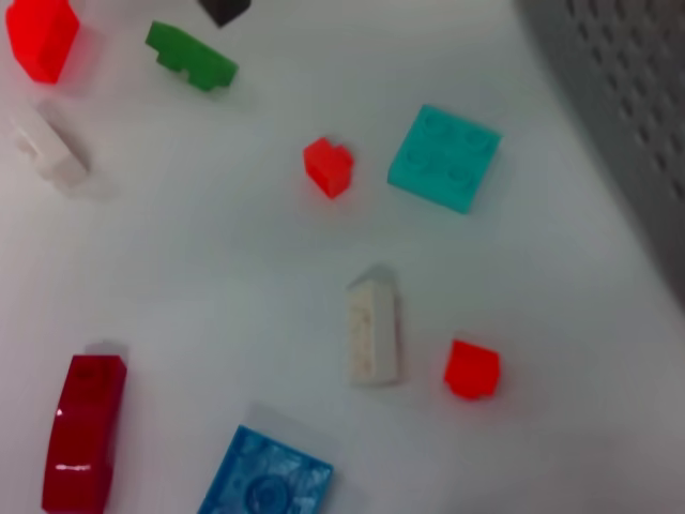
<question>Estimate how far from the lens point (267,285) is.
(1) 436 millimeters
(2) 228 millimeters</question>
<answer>(2)</answer>
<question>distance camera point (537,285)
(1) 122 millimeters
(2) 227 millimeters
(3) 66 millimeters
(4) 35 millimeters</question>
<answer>(2)</answer>
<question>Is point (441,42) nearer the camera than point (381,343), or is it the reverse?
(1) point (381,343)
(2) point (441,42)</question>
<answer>(1)</answer>
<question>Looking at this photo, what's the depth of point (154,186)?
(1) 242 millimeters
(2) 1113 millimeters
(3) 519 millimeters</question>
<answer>(1)</answer>
